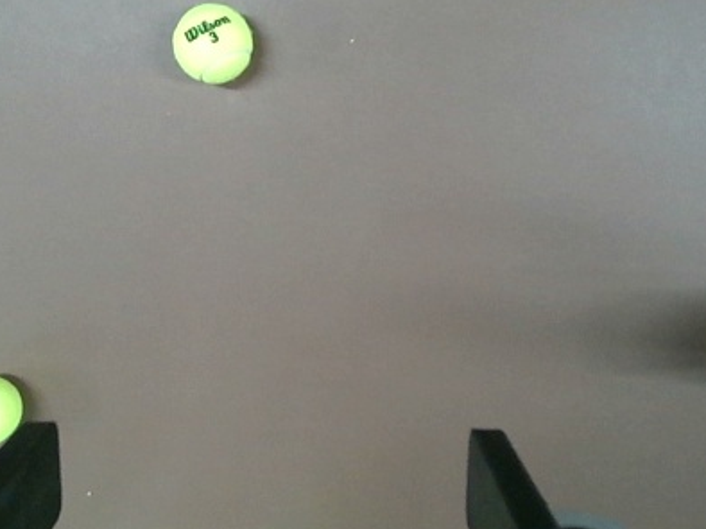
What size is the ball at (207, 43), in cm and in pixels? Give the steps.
Real span ≈ 6.9 cm
Edges: (172, 43), (253, 43)
Span in pixels = 253 - 172 = 81 px
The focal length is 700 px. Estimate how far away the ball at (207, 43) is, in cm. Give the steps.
Depth = focal length · real span / span in pixels = 700 · 6.9 / 81 = 59.6 cm
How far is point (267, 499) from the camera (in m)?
0.714
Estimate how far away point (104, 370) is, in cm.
70.2
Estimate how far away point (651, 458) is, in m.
0.683
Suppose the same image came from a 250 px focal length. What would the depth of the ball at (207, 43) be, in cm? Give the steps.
Depth = focal length · real span / span in pixels = 250 · 6.9 / 81 = 21.3 cm
